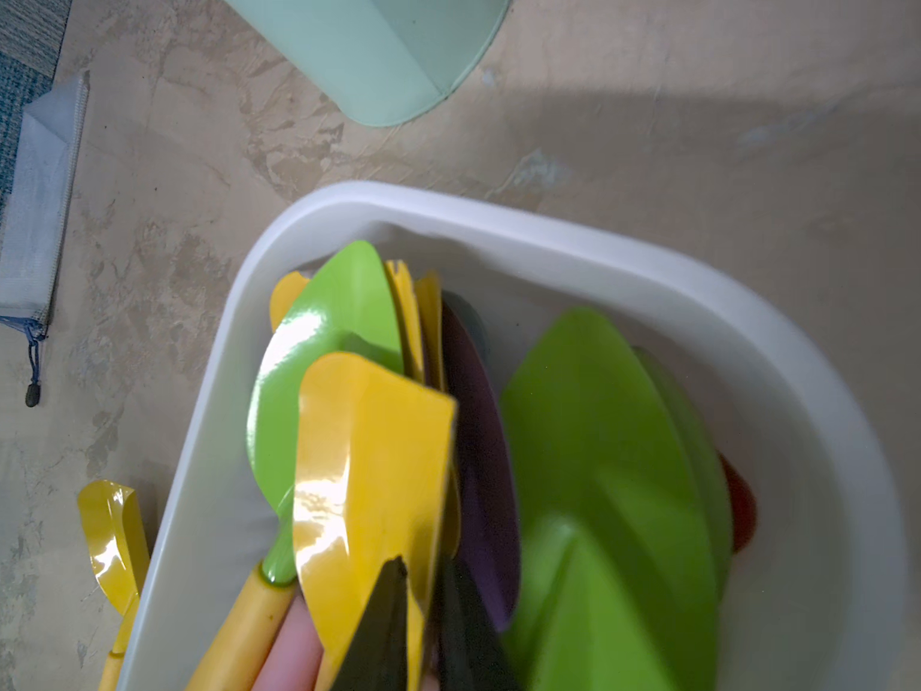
side shift to align with the white storage box at pixel [535, 238]: Right 2.4 centimetres
fingertip plane to the white storage box at pixel [535, 238]: 2.4 centimetres
vertical error from the gripper axis to the white storage box at pixel [535, 238], wrist view: Up 7.0 centimetres
